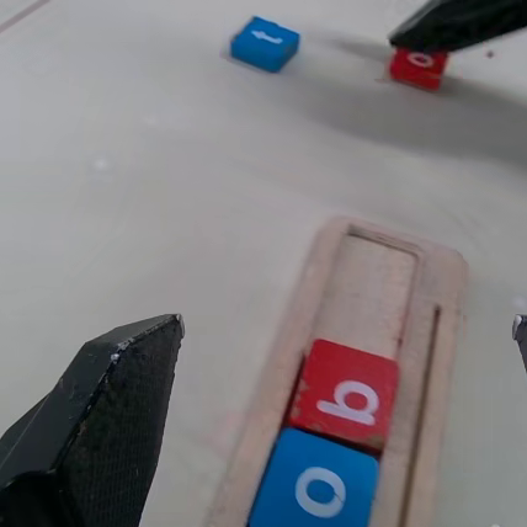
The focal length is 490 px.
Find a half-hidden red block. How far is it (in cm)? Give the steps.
Pixel: (421, 70)
Endpoints: (389, 67), (443, 72)
Span in the image = √((443 − 389)² + (72 − 67)²) = 54 px
Physical span ≈ 3.1 cm
Depth = focal length × physical span / span in the image = 490 × 3.1 / 54 = 28.1 cm
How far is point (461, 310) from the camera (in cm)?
19.2
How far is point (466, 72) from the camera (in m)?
0.30
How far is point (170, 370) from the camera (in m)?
0.10
